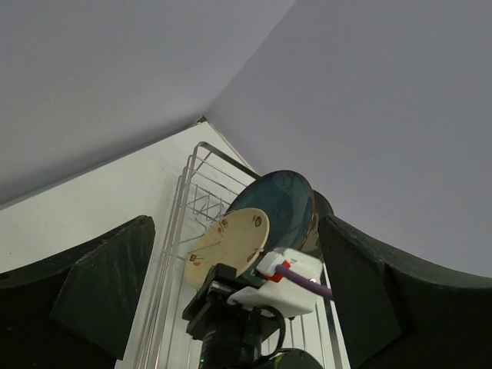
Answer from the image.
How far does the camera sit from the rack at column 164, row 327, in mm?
411
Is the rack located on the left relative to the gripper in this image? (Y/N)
Y
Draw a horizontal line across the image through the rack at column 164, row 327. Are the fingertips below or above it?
above
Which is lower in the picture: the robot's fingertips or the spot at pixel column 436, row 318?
the spot at pixel column 436, row 318
